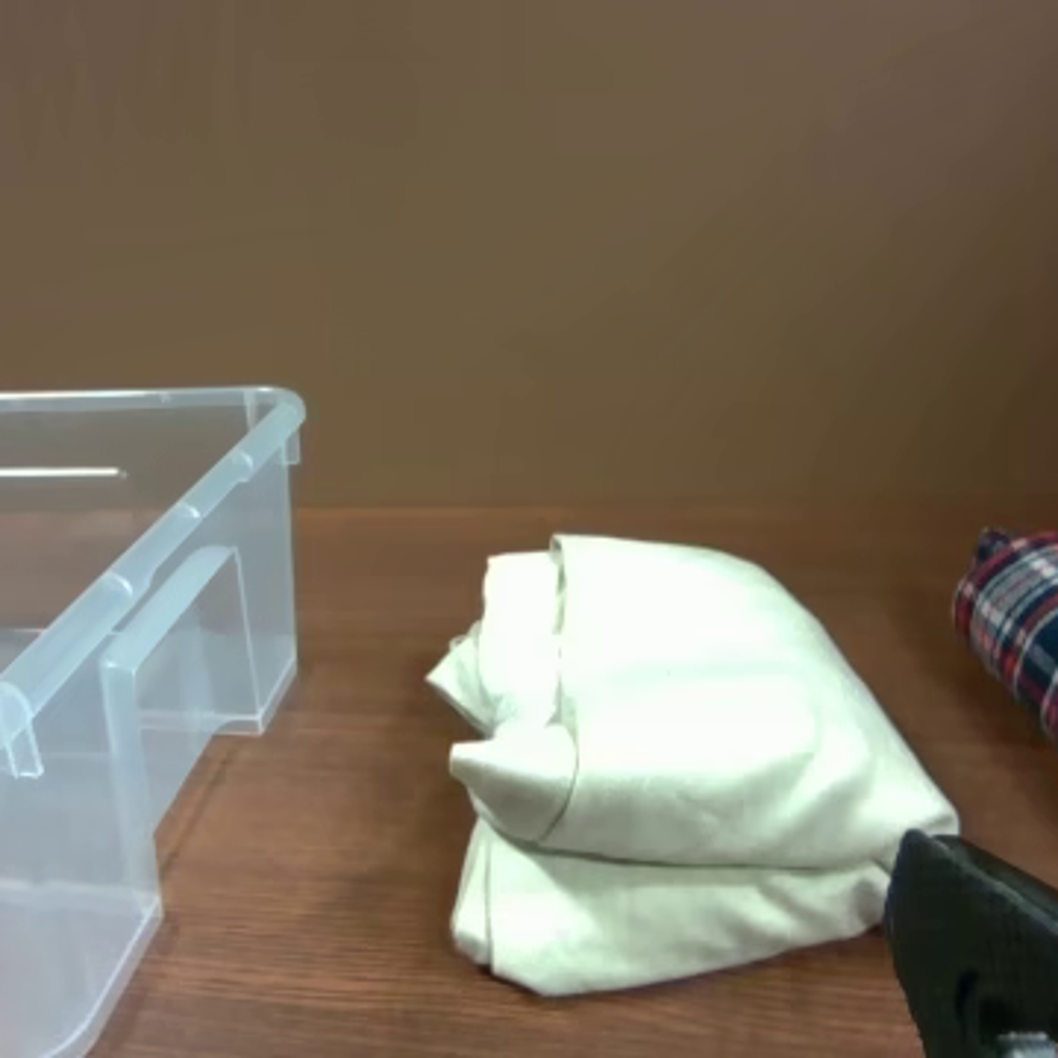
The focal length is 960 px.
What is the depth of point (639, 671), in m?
0.328
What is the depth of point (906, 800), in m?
0.282
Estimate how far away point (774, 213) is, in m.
0.532
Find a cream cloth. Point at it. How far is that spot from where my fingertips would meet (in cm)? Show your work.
Where the fingertips would meet: at (450, 875), depth ≈ 9.5 cm
Cream cloth: at (700, 789), depth ≈ 27.2 cm
Forward = object depth - fingertip depth = 27.2 - 9.5 = 17.7 cm
Right of the fingertips ≈ 7.1 cm
Down from the fingertips ≈ 4.1 cm
Distance = √(forward² + right² + down²) = √(17.7² + 7.1² + 4.1²) = 19.5 cm
